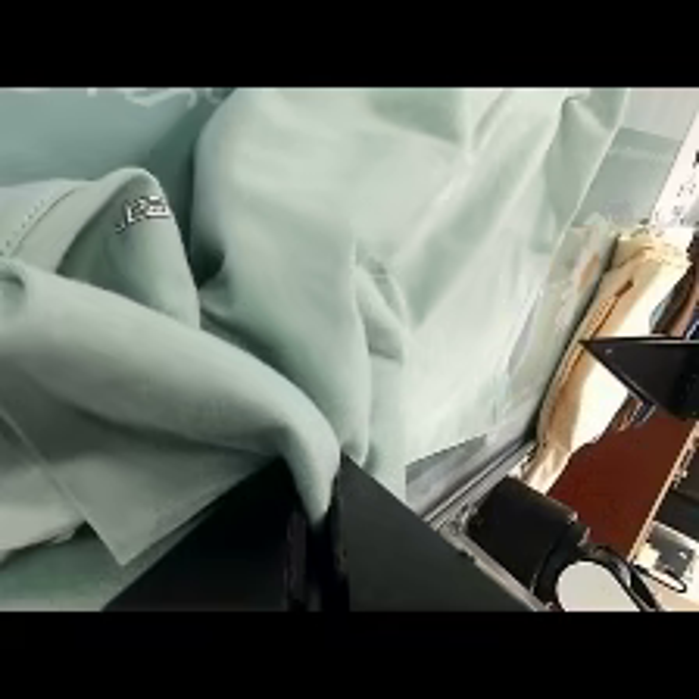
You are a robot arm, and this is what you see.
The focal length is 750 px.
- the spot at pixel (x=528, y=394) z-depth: 732 mm
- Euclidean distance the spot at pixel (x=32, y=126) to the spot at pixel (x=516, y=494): 621 mm
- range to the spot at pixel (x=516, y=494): 720 mm
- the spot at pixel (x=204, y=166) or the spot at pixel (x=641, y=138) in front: the spot at pixel (x=204, y=166)
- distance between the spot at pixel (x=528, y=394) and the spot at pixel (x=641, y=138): 252 mm
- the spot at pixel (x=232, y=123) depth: 234 mm
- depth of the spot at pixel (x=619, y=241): 750 mm
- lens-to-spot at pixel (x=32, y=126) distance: 186 mm
